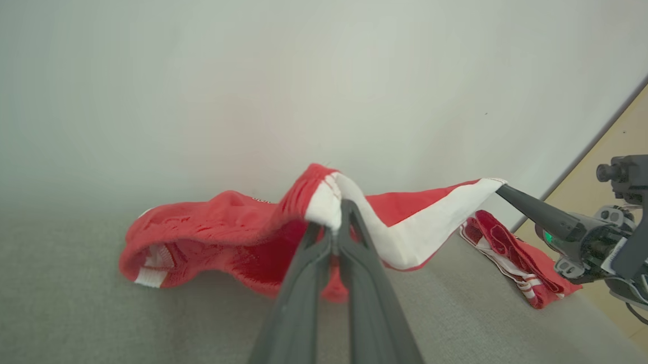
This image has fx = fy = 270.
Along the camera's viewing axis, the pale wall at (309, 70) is 15.0 inches out.
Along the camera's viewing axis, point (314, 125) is 17.1 inches out.
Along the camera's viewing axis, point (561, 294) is 14.0 inches out.
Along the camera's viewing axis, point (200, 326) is 6.5 inches out.
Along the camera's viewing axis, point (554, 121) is 32.2 inches out.
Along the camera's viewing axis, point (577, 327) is 13.3 inches out.
